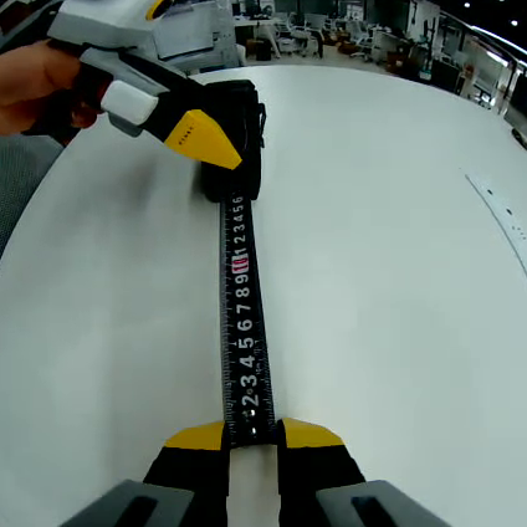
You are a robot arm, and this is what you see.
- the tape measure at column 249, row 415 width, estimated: 2 centimeters
